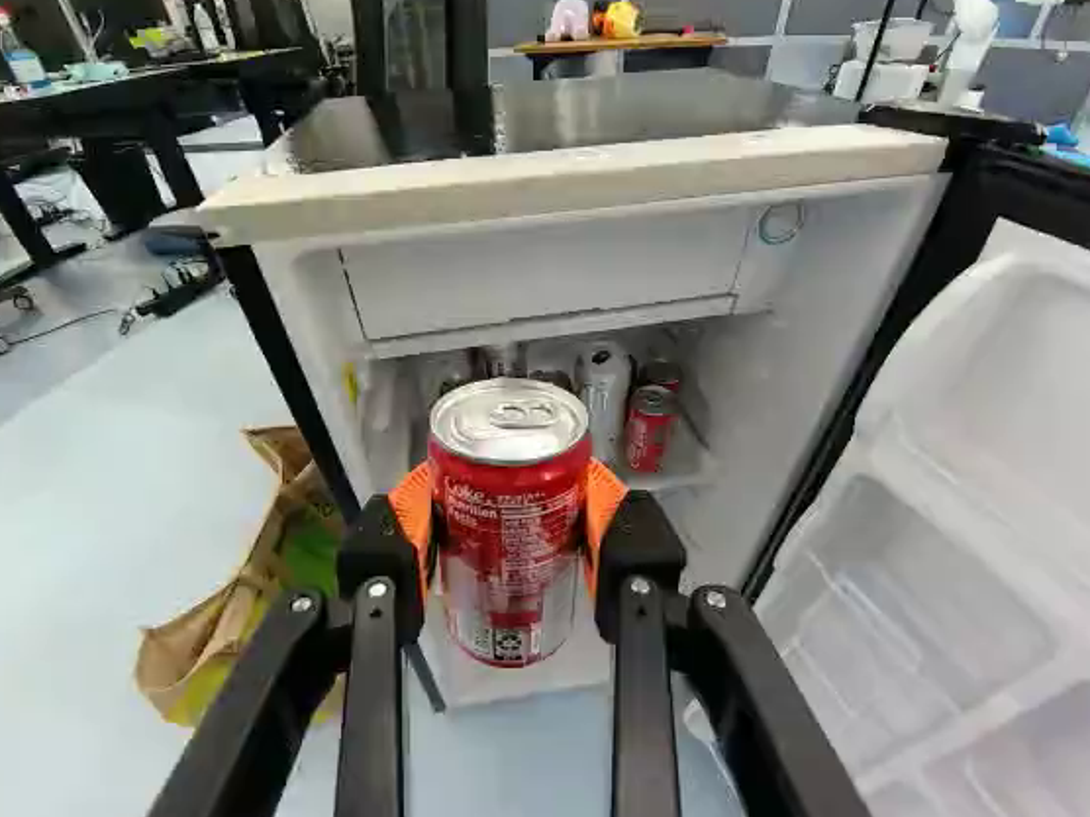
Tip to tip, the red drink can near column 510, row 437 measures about 11.1 cm.
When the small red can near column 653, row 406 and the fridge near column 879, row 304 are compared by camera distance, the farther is the small red can.
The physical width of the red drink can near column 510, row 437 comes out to 4.3 cm.
